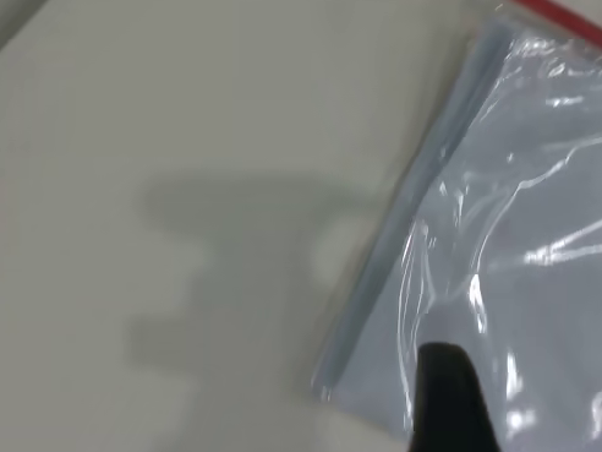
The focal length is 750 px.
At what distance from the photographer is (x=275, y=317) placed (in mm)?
392

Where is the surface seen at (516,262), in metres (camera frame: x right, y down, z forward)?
(0.115, 0.020, 0.398)

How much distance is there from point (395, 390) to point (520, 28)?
0.670 feet

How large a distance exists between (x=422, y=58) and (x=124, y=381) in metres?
0.23

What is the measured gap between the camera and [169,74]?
0.39 m

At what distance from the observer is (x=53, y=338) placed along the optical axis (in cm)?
38.6

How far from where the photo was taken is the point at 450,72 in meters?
0.40

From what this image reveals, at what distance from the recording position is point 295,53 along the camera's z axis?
0.40m

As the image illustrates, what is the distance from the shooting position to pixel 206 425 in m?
0.39

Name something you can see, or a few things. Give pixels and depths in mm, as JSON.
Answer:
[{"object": "bag", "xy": [554, 265], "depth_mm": 398}, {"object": "zipper", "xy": [591, 32], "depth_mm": 406}]

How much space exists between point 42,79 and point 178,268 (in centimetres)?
11.9

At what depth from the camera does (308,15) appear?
39.8 cm

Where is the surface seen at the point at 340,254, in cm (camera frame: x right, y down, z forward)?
(2.1, 1.5, 39.5)

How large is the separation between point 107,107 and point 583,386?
0.29 metres

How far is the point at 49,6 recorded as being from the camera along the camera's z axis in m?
0.39
